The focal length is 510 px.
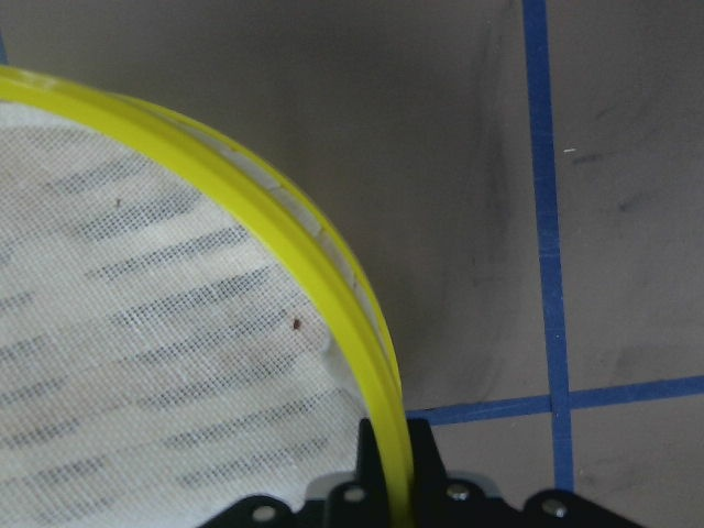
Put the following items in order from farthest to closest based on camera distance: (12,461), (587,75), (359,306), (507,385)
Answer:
(507,385)
(587,75)
(12,461)
(359,306)

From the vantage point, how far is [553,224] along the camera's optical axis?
240 millimetres

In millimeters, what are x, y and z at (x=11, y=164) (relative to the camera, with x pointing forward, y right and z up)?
(148, -102, 28)

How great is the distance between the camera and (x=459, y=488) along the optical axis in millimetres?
112

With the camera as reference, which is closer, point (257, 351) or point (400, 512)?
point (400, 512)

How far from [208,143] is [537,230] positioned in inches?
7.01

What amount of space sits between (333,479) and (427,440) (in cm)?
2.8

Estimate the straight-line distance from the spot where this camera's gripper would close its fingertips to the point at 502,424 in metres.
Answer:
0.122

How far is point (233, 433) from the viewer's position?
0.527ft

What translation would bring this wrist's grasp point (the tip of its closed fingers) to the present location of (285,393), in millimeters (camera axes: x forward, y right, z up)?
(1, -34, 18)

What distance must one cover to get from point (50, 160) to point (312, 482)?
0.396 feet

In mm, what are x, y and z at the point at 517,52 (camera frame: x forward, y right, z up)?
(224, 70, 92)

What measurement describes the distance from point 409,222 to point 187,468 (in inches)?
5.50

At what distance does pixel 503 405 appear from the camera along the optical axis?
259 mm

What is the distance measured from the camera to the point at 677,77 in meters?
0.225

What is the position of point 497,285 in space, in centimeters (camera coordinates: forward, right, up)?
(24.6, 6.7, -1.2)

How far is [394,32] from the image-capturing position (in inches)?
8.81

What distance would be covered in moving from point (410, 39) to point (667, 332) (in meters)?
0.187

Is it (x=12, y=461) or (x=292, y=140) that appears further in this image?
(x=292, y=140)

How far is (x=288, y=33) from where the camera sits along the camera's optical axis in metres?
0.224

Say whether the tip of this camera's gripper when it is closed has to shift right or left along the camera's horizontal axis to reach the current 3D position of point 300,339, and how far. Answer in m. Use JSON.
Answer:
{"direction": "left", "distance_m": 0.029}

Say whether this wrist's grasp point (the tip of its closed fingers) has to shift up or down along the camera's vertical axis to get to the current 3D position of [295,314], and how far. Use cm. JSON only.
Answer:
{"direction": "up", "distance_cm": 4.4}

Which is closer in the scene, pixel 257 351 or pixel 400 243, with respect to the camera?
pixel 257 351

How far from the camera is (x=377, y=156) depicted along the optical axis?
0.235 meters

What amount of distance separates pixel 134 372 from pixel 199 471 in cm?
3.7

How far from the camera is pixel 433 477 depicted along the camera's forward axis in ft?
0.395

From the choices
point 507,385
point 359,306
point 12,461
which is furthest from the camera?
point 507,385
